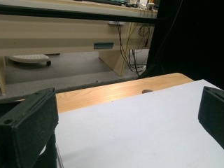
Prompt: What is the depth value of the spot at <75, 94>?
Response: 16.1 inches.

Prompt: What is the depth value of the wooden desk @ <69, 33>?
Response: 50.3 inches.

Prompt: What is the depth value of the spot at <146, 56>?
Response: 76.3 inches.

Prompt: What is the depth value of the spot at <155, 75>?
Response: 61.7 inches.

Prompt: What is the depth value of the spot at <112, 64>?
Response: 75.6 inches.

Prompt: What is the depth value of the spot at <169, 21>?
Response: 50.7 inches.

